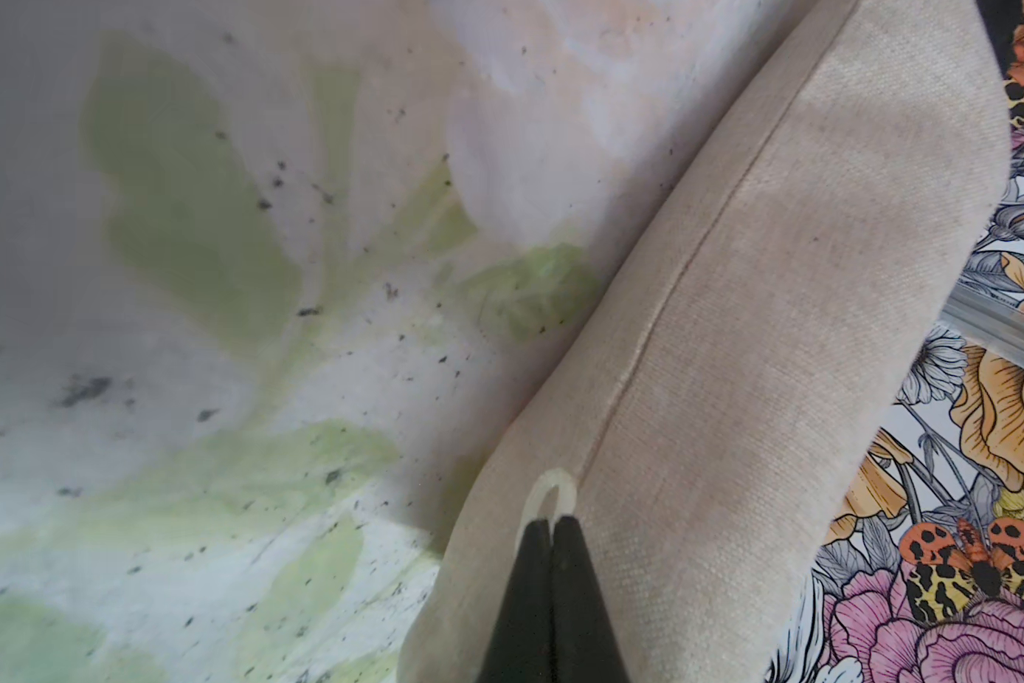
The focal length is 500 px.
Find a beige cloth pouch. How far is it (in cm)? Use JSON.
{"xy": [727, 377], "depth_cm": 13.0}
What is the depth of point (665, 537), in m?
0.12
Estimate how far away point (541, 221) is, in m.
0.12
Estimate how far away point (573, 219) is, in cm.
12.8
